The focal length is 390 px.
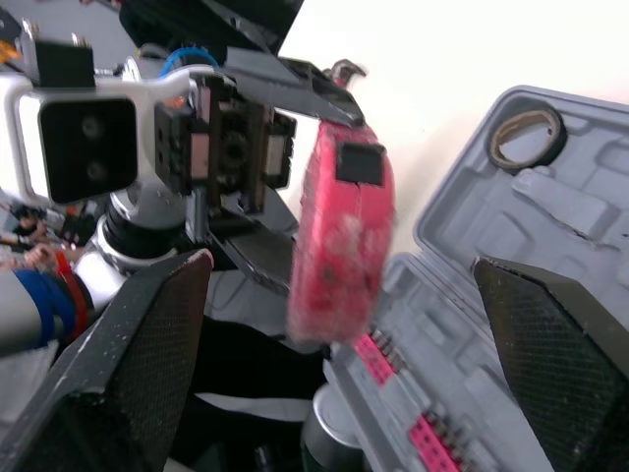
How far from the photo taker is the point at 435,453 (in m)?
0.218

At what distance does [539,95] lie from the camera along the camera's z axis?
22.5cm

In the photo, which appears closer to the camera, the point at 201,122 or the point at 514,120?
the point at 201,122

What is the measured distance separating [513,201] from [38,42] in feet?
0.803

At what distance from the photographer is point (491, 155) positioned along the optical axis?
0.801 ft

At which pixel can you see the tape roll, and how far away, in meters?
(527, 137), 0.232 meters

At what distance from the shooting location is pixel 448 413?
8.90 inches

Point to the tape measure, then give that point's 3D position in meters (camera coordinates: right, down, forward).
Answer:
[338,236], at (0.006, 0.000, 0.091)

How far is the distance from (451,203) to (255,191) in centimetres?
14.7

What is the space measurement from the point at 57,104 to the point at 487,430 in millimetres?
247

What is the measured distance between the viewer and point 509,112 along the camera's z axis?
9.54 inches

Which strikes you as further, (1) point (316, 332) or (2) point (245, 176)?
(2) point (245, 176)

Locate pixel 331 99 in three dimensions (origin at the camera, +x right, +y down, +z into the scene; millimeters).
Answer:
(5, -43, 119)

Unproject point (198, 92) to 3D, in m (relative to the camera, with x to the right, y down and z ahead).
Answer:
(-0.048, -0.059, 0.157)

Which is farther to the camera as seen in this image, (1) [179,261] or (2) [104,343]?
(1) [179,261]

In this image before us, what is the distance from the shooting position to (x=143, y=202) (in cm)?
26.3

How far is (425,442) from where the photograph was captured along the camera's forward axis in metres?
0.224

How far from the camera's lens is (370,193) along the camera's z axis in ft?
0.308

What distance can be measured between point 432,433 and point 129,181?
0.697 ft
